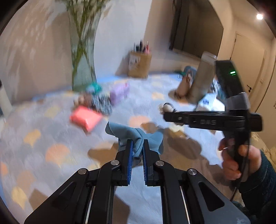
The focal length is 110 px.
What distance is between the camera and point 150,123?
0.249 metres

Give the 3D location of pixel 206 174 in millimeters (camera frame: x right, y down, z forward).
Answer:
(145, 124, 160)

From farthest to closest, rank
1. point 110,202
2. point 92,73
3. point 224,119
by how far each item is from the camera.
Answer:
point 92,73
point 224,119
point 110,202

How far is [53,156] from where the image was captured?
138 mm

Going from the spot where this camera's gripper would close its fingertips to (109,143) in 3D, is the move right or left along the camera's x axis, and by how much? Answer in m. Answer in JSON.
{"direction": "left", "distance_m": 0.052}

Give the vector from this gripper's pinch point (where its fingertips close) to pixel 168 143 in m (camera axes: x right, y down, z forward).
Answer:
(0.065, 0.027, 0.080)

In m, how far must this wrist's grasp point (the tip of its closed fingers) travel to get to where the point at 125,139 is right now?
0.015

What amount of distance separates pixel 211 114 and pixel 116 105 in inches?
8.82

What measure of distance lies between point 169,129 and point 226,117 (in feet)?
0.514

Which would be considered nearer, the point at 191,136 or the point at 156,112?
the point at 191,136

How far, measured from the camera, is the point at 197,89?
0.327 meters

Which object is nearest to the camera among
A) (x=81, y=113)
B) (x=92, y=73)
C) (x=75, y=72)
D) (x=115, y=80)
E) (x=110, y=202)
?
(x=110, y=202)

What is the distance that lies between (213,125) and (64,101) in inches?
13.45

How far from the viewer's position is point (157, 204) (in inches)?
4.54

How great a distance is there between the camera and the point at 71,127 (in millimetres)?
197

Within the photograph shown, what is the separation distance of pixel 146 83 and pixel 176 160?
1.020 ft

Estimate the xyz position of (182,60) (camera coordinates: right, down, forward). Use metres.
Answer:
(0.343, -0.407, 0.673)

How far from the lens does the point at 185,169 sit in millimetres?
168

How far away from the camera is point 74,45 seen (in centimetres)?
21.0

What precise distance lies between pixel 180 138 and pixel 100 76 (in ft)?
1.218

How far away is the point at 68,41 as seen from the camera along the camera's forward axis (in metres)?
0.229

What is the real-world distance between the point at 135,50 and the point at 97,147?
0.390 m

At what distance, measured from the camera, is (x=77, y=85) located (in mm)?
296

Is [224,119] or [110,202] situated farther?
[224,119]

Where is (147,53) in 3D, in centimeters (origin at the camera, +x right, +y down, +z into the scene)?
(4.2, -24.2, 37.2)

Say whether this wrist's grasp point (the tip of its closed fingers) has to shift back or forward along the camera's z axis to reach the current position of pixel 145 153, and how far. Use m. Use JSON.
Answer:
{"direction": "back", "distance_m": 0.038}
